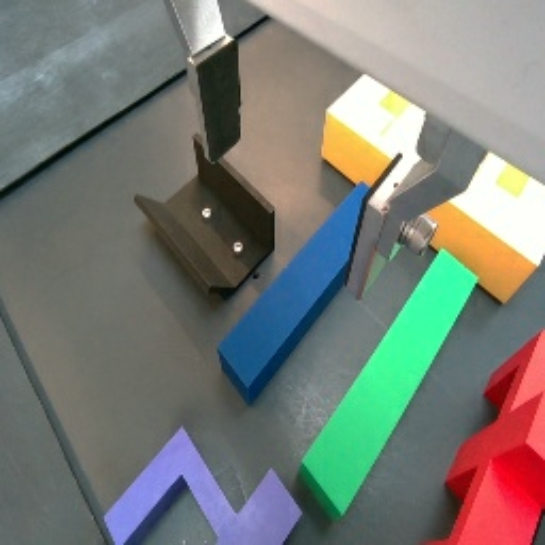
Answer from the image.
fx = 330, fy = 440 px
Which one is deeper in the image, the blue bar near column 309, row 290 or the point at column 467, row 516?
blue bar near column 309, row 290

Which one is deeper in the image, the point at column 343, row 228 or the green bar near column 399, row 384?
point at column 343, row 228

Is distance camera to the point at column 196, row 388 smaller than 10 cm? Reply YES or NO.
NO.

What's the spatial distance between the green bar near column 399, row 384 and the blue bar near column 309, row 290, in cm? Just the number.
9.0

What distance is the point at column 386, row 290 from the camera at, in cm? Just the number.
33.0

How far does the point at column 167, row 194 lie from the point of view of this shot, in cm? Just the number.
38.6

